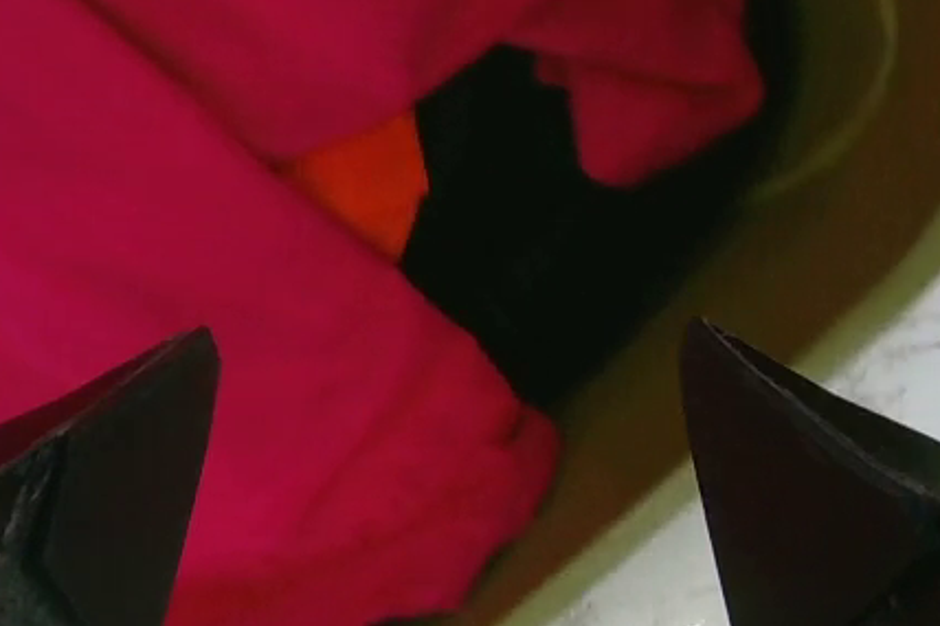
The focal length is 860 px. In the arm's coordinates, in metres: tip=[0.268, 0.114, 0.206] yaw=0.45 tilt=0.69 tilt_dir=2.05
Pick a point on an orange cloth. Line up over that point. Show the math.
Orange cloth: pixel (365, 179)
Where the gripper would land: (455, 246)
Error right in the image ≈ -0.023 m
Error up in the image ≈ 0.022 m
Image right, in the arm's axes = (cos(yaw), sin(yaw)) = (cos(0.45), sin(0.45)) = (0.900, 0.435)
Image up, in the arm's axes = (-sin(yaw), cos(yaw)) = (-0.435, 0.900)
Move = error right × image right + error up × image up = -0.023 × (0.900, 0.435) + 0.022 × (-0.435, 0.900) = (-0.030, 0.010) m
New position = tip + move = (0.268, 0.114) + (-0.030, 0.010) = (0.238, 0.124) m
Distance to move = √((-0.030)² + 0.010²) = 0.032 m
Lined up already (within 0.02 m)? 0.032 ≥ 0.02, so no
